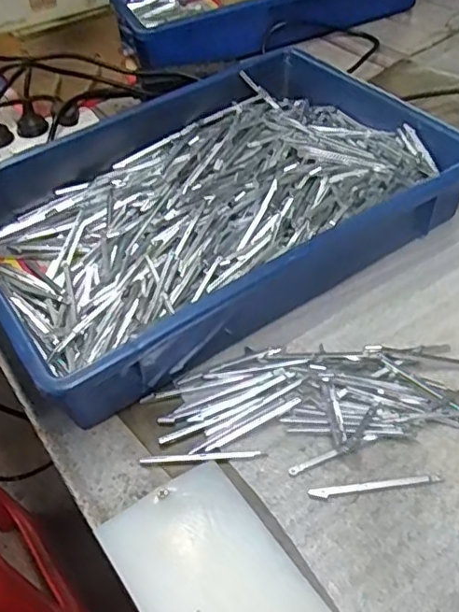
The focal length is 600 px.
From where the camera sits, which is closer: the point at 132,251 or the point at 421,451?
the point at 421,451

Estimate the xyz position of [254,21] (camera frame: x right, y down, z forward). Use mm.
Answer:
(31, -368, 788)

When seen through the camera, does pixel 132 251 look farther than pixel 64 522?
No

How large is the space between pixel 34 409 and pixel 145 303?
0.121 metres

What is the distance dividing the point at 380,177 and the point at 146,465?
0.320m

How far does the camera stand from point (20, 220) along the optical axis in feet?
1.919

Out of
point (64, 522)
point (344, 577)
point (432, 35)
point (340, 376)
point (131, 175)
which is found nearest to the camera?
point (344, 577)

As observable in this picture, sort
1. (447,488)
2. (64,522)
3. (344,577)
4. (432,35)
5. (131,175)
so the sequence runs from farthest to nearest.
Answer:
(64,522)
(432,35)
(131,175)
(447,488)
(344,577)

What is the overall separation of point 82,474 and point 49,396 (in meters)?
0.067

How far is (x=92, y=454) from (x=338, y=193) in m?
0.311

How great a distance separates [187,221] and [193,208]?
0.015 metres

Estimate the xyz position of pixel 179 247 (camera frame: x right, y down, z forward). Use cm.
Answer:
(-4.6, -5.3, 55.0)

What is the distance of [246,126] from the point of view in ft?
2.047

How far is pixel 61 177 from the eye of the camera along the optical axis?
60.1 cm

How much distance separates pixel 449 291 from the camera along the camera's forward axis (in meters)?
0.520

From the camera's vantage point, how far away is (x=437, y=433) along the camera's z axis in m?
0.433

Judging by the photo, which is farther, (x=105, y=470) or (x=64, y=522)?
(x=64, y=522)

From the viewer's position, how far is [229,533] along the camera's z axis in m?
0.384

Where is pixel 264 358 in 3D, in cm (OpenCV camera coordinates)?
(2.7, 4.2, 47.6)

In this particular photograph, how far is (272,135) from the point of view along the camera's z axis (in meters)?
0.614

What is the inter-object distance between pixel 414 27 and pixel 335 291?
48.8 cm

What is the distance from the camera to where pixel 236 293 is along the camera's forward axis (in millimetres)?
439

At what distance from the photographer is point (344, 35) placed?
31.73 inches
